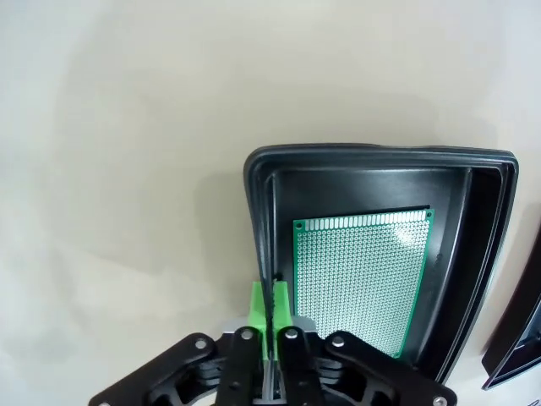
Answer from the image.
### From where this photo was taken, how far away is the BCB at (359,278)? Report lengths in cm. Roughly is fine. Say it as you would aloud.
Sixteen centimetres

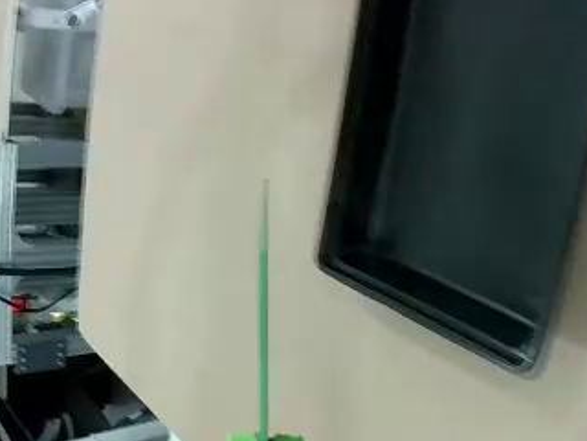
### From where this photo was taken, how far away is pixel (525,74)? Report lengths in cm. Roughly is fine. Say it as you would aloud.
Twenty-eight centimetres

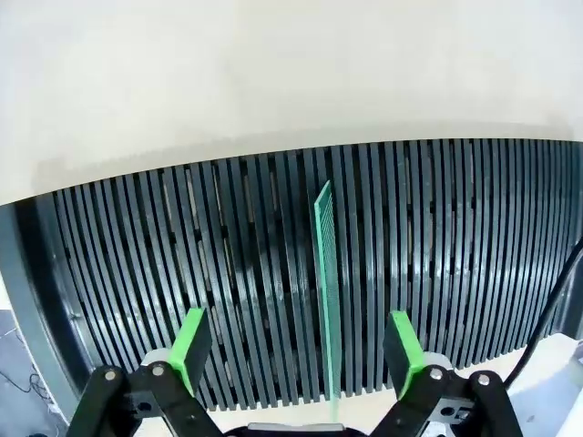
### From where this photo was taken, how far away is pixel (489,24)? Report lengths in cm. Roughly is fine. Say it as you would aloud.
Eighteen centimetres

